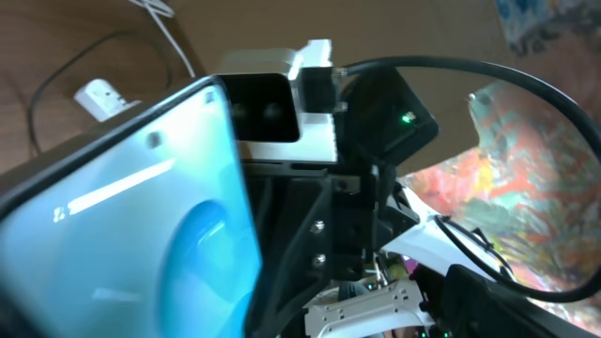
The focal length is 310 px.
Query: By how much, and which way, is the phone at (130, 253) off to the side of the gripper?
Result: Left: 3.0 cm
